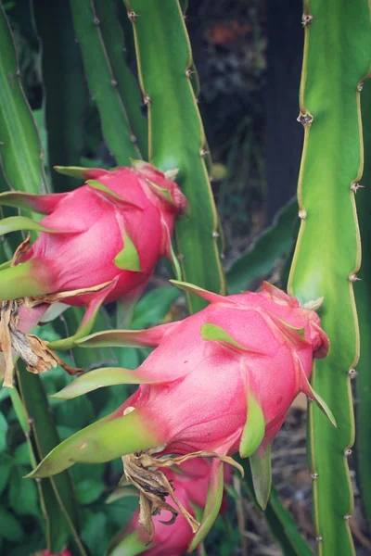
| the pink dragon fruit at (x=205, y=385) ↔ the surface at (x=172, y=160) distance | 6.9 inches |
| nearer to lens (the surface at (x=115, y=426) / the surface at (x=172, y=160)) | the surface at (x=115, y=426) |
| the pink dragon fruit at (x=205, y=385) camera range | 18.2 inches |
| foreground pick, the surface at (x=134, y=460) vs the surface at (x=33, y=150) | the surface at (x=134, y=460) |
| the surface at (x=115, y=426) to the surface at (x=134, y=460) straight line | 1.1 inches |
